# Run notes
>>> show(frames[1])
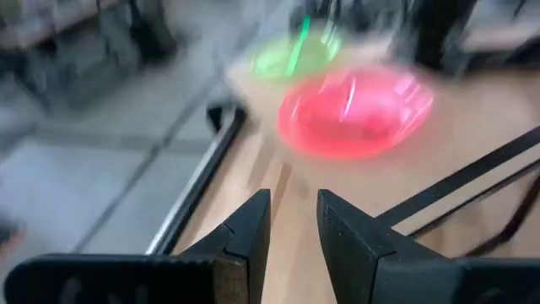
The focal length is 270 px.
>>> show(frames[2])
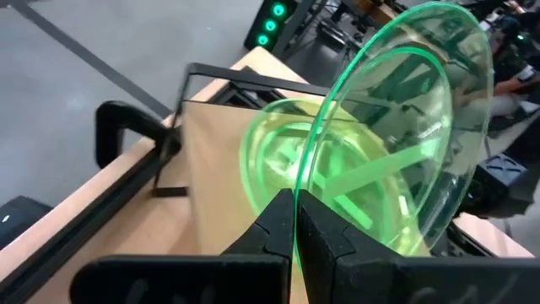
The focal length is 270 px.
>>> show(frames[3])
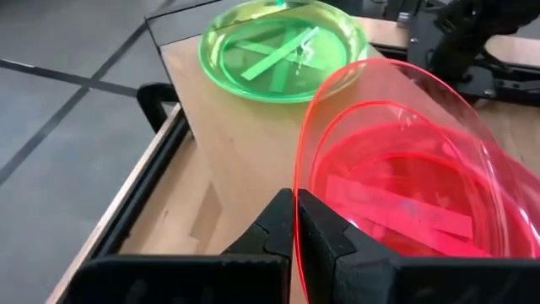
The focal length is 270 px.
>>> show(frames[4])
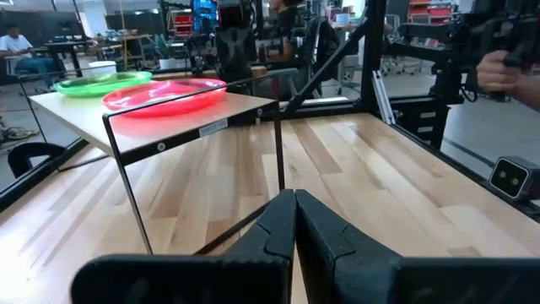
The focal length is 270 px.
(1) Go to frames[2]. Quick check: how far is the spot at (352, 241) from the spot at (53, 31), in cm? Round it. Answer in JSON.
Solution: {"estimate_cm": 177}
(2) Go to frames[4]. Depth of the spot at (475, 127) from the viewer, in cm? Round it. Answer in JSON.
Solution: {"estimate_cm": 290}
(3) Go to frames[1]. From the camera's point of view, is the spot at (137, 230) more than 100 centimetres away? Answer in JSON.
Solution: {"estimate": true}
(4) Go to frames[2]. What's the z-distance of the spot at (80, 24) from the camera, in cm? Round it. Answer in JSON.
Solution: {"estimate_cm": 142}
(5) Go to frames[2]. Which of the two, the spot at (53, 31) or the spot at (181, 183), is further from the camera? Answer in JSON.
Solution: {"estimate": "spot at (53, 31)"}
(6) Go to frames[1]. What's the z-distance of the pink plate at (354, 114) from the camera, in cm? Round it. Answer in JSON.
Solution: {"estimate_cm": 31}
